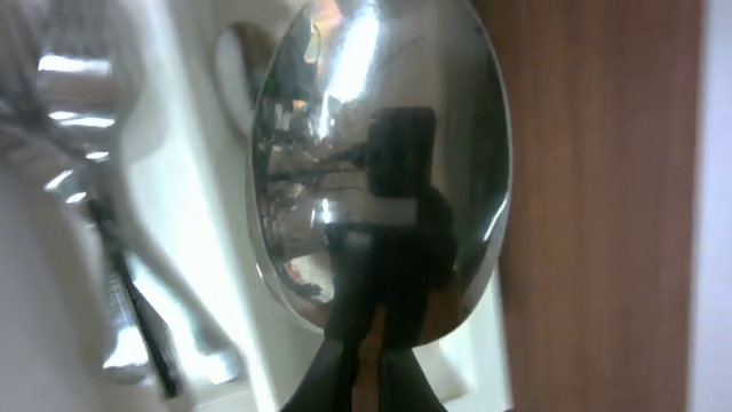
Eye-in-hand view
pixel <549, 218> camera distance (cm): 24.6
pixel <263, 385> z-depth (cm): 20.6
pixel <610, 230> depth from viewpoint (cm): 26.3
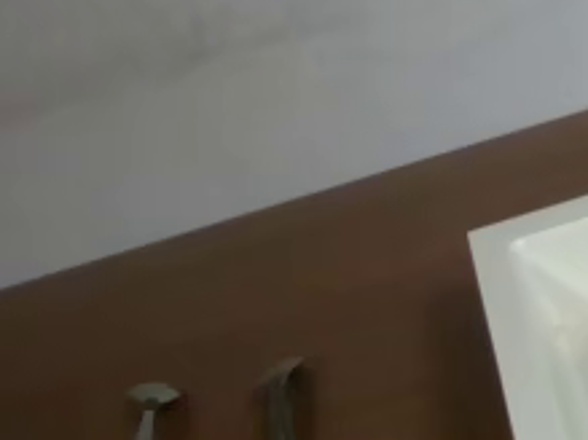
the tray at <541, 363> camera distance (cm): 30.3
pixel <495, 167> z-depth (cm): 57.0
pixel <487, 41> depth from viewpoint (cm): 58.2
